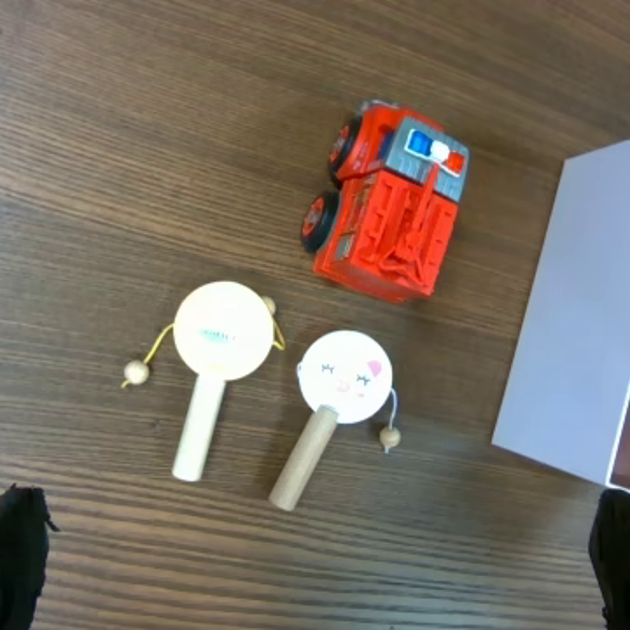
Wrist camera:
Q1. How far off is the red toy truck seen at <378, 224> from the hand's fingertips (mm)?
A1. 178 mm

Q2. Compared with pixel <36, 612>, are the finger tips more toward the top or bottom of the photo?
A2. top

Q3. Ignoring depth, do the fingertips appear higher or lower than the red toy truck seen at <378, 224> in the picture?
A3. lower

